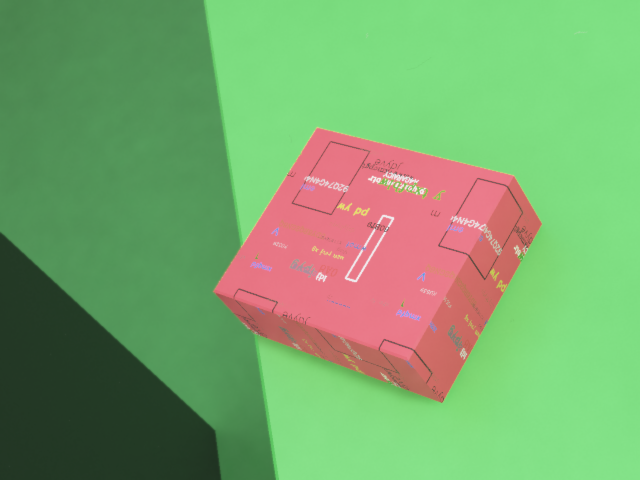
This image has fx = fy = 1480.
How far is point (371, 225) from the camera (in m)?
0.545
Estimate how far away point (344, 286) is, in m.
0.535
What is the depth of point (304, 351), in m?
0.568
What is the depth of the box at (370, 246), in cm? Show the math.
Physical span ≈ 9.8 cm
Opposite edges: (275, 193), (491, 314)
Apparent span = √((491 - 275)² + (314 - 193)²) = 248 px
Distance from the camera = focal length · physical span / apparent span = 1480 · 9.8 / 248 = 58.5 cm
